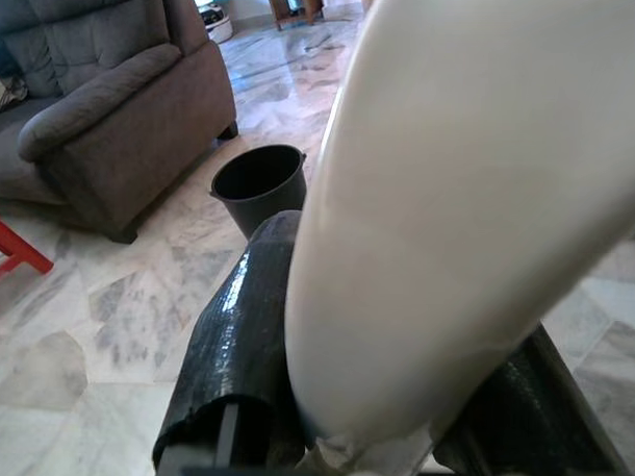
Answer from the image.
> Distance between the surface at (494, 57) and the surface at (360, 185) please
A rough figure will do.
1 in
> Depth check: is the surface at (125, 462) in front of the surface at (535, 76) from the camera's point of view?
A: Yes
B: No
B: No
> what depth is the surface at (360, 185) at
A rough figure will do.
3 in
